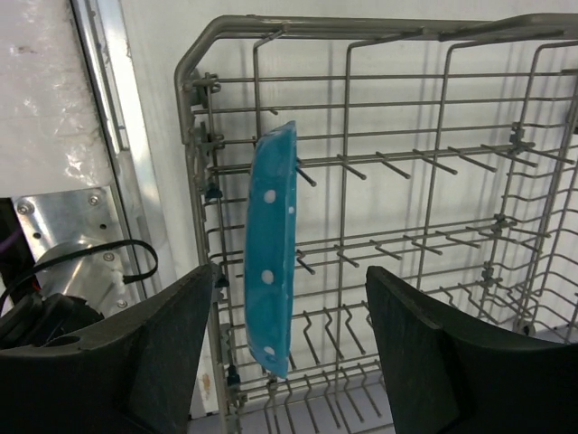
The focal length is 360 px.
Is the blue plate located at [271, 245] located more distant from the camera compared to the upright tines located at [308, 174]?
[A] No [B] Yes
[A]
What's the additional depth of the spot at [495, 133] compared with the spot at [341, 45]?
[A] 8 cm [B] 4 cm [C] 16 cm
[A]
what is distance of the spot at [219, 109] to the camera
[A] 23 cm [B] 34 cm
[B]
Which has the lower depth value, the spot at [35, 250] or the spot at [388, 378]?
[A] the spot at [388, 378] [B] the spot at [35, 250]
[A]
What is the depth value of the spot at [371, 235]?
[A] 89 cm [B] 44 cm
[B]
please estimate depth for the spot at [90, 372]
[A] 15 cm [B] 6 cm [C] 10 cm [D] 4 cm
[B]
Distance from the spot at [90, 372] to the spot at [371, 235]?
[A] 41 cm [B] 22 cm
[A]
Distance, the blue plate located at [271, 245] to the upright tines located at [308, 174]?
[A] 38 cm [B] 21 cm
[B]
